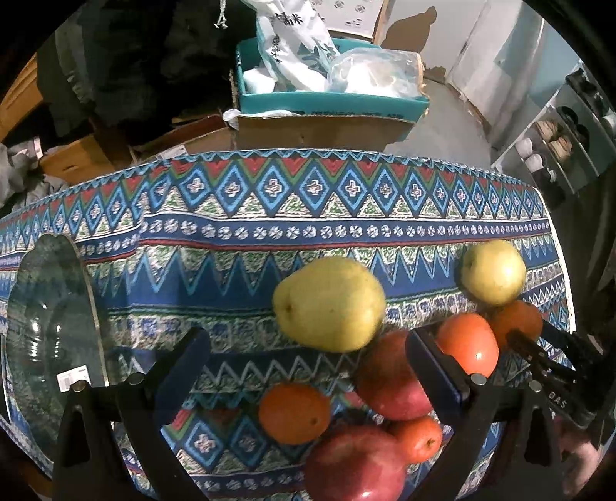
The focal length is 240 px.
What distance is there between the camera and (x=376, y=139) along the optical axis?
16.85 inches

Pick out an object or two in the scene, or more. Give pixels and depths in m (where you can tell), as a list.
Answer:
- shelf (588,153)
- patterned tablecloth (308,216): 0.203 m
- tomato (467,343): 0.140 m
- glass bowl (50,320)
- cardboard box (319,131): 0.375 m
- yellow pear (329,302): 0.125 m

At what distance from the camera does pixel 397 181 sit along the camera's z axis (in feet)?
0.714

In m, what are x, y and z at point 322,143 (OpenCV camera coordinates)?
(0.030, -0.220, 0.407)

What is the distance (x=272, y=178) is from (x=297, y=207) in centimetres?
3.5

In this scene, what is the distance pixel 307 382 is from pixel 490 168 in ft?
4.299

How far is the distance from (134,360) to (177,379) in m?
0.092

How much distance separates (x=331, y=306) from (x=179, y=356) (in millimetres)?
80

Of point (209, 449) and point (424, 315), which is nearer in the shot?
point (209, 449)

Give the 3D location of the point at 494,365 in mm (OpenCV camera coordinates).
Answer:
(153, 86, 132)

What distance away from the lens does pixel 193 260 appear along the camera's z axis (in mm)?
164

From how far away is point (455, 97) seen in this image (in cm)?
111.4

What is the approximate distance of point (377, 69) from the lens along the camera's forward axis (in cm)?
31.9

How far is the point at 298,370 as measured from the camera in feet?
0.541

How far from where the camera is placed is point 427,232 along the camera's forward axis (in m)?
0.221

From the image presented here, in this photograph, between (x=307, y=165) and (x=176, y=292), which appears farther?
(x=307, y=165)

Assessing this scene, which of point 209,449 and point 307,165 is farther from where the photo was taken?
point 307,165

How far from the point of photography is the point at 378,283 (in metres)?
0.150
